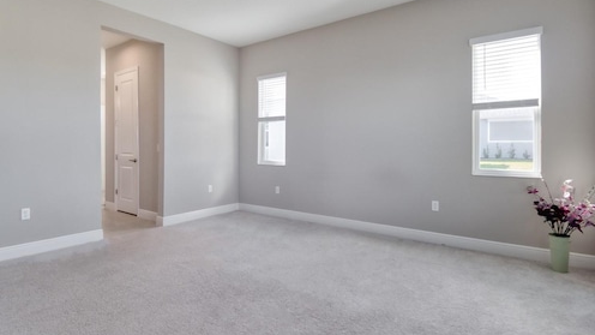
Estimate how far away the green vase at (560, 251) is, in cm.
306.8
